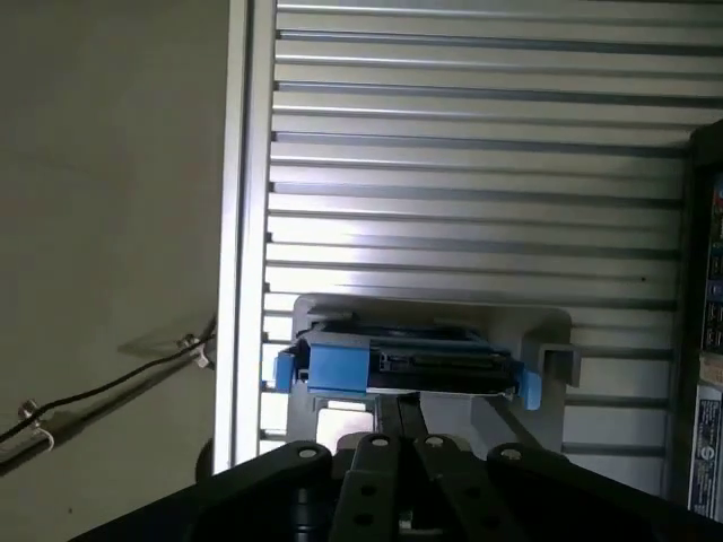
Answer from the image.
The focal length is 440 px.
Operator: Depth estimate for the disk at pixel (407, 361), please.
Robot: 19.8 cm
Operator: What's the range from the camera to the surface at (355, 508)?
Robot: 8.0 cm
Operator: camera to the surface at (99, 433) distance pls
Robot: 119.1 cm
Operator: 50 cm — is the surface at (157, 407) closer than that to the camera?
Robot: nope
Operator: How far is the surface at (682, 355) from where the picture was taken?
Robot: 33.6 cm
